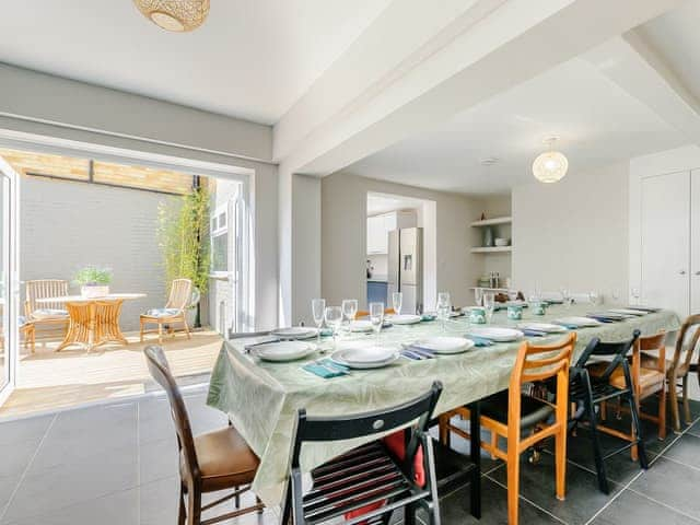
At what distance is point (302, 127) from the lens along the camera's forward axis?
2789 millimetres

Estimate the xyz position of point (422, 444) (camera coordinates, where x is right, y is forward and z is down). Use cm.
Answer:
(24, 115, 61)

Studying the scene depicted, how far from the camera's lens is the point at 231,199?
12.8 feet

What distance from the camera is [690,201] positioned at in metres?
3.45

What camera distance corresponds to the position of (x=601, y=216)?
4.20 metres

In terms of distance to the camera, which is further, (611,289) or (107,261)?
(107,261)

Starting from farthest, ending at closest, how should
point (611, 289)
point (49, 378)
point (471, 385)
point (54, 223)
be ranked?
1. point (54, 223)
2. point (611, 289)
3. point (49, 378)
4. point (471, 385)

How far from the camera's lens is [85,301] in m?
4.37

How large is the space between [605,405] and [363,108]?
2794 millimetres

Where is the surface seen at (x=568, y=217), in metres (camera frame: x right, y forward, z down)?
(2.88, 4.53, -0.60)

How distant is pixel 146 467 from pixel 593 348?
252 centimetres

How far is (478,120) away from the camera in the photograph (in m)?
2.87

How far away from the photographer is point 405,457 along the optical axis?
4.00ft

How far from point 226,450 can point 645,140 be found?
4.34 meters

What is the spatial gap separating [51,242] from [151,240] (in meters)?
1.32

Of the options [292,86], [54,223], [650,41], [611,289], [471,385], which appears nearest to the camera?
[471,385]

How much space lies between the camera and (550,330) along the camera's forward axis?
201 centimetres

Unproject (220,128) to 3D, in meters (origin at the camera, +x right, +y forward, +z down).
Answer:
(-1.16, 3.08, -1.20)

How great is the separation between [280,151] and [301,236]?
0.82 meters

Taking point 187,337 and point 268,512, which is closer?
point 268,512

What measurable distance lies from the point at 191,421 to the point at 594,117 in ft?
12.9

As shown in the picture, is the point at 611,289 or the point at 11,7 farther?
the point at 611,289

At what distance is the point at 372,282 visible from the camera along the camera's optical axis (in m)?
7.20
